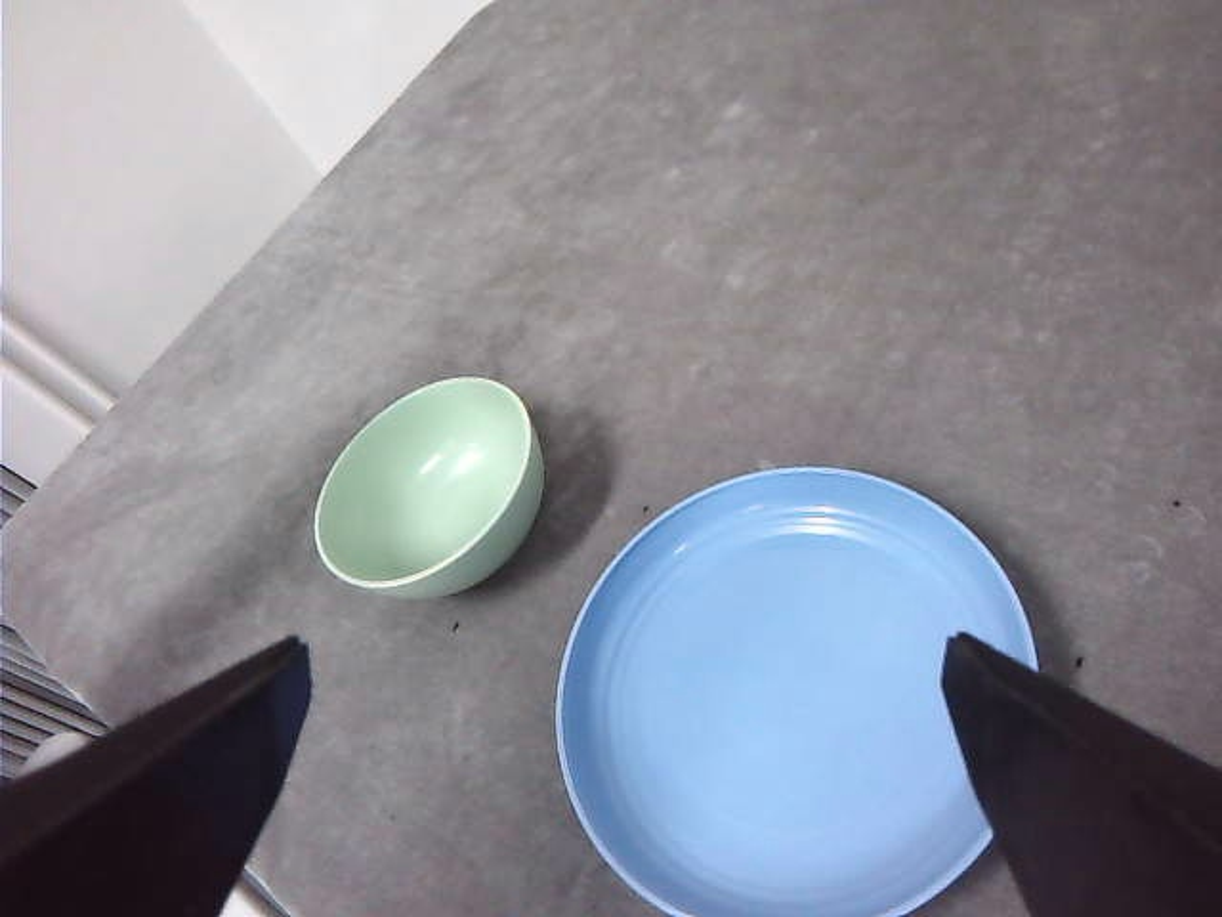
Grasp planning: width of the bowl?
I'd put it at 13.2 cm.
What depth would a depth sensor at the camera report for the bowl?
Roughly 53.6 cm from the viewpoint.
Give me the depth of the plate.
Roughly 37.1 cm.
